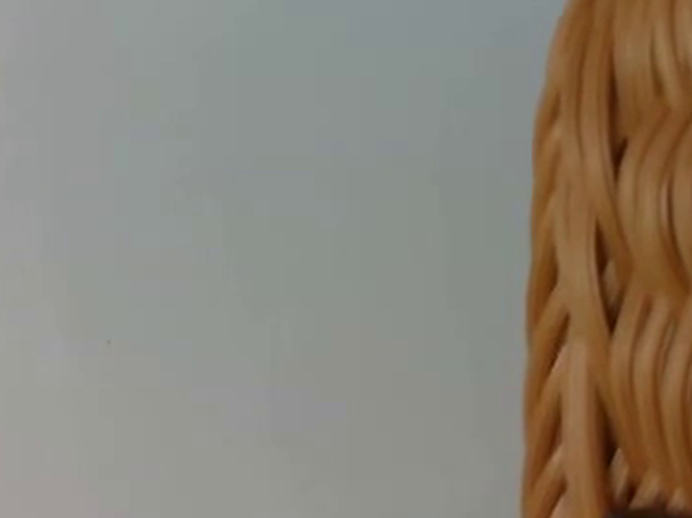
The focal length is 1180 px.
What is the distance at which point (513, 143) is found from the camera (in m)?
0.300

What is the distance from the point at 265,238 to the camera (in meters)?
0.268

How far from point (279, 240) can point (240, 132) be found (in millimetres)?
26

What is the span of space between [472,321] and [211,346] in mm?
66

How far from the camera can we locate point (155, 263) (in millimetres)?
256

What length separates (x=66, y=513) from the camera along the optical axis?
0.240 metres

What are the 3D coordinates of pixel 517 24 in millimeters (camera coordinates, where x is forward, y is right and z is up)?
(307, 44, 60)

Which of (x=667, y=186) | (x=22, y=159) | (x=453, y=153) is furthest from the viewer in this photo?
(x=453, y=153)

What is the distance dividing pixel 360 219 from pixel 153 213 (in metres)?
0.050

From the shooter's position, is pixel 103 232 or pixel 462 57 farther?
pixel 462 57

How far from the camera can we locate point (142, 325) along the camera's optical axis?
0.253 meters

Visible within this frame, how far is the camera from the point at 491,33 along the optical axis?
0.997 feet

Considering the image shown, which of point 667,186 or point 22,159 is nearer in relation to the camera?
point 667,186

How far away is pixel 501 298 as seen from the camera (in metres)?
0.291

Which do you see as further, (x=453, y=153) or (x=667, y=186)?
(x=453, y=153)

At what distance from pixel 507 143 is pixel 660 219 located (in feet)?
0.646

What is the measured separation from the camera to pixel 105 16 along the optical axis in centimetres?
26.2

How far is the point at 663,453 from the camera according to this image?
11.0 centimetres

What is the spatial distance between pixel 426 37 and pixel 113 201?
0.092 metres

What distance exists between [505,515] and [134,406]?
0.304 ft

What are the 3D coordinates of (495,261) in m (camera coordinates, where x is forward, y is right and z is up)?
(0.292, 0.037, -0.001)

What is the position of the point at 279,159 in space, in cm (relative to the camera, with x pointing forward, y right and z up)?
(27.4, -1.5, 2.3)

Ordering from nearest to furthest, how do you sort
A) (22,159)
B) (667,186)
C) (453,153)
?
(667,186), (22,159), (453,153)
